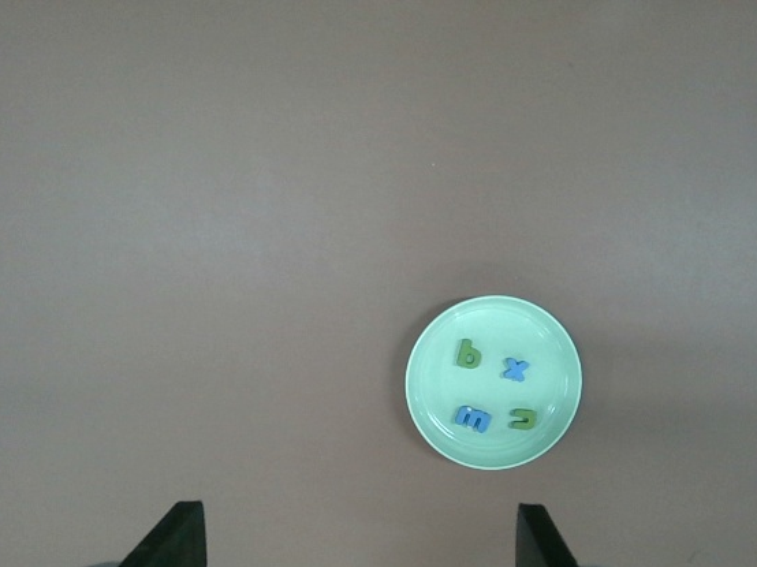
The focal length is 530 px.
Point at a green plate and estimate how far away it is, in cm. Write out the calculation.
Position in the image: (493, 368)
Opposite edges: (406, 382), (581, 382)
Size in pixels = 581 - 406 = 175 px
Physical size ≈ 19.9 cm
Distance from the camera = focal length · physical size / size in pixels = 530 · 19.9 / 175 = 60.3 cm
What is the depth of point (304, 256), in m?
0.609
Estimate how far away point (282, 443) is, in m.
0.632
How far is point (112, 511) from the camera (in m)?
0.640
